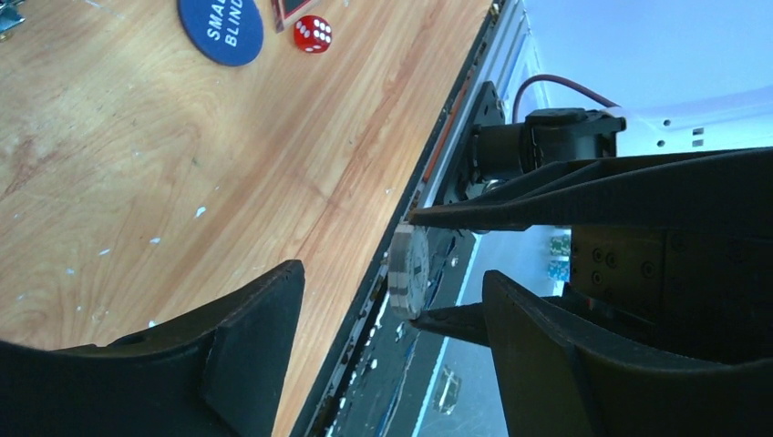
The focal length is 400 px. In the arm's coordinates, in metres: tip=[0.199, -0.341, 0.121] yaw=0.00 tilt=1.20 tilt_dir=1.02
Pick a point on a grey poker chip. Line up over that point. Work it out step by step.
Grey poker chip: pixel (409, 249)
Spot straight below the gripper: (391, 271)
Offset right in the image ≈ 0.004 m
Offset up in the image ≈ 0.009 m
Image right, in the arm's axes = (cos(yaw), sin(yaw)) = (cos(0.00), sin(0.00)) = (1.000, 0.000)
Image up, in the arm's axes = (-sin(yaw), cos(yaw)) = (0.000, 1.000)
Move = offset right * image right + offset up * image up = 0.004 * (1.000, 0.000) + 0.009 * (0.000, 1.000) = (0.004, 0.009) m
New position = tip + move = (0.199, -0.341) + (0.004, 0.009) = (0.203, -0.332) m
Distance to move = sqrt(0.004^2 + 0.009^2) = 0.010 m
Already lined up (within 0.02 m)? 0.010 < 0.02, so yes
